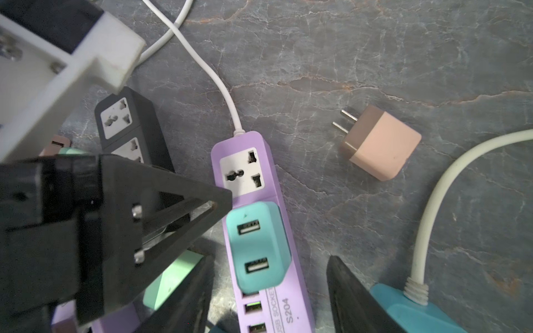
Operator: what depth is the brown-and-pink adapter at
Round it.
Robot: That's 14 cm.
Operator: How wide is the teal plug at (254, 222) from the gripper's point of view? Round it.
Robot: Somewhere near 3 cm.
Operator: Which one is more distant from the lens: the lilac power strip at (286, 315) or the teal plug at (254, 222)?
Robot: The lilac power strip is deeper.
